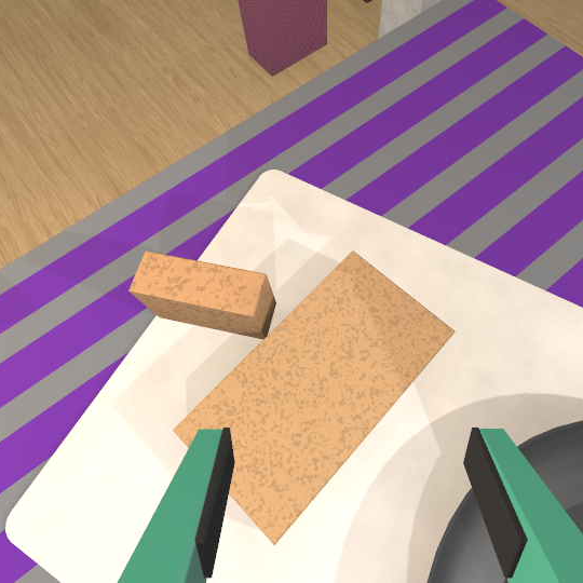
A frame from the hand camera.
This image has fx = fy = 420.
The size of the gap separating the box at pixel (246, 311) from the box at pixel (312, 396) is 0.6 cm.
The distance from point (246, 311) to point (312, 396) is 5.8 cm.
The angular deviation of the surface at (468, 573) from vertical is 68 degrees.
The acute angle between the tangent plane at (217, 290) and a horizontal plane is 0 degrees.
